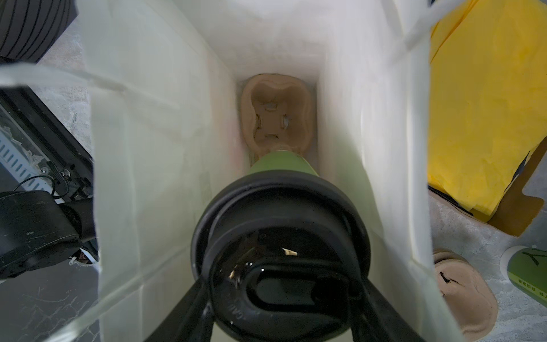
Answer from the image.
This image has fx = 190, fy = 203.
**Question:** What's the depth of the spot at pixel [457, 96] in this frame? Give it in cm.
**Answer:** Around 23.8 cm.

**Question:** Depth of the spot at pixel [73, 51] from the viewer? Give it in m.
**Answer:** Looks like 0.334 m.

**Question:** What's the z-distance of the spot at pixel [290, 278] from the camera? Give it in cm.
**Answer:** Its depth is about 7.9 cm.

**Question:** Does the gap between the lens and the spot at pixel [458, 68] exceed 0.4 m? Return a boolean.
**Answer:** false

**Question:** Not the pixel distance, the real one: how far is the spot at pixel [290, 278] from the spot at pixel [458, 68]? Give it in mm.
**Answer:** Around 300 mm, point to point.

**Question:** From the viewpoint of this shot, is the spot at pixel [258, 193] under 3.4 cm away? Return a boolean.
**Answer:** false

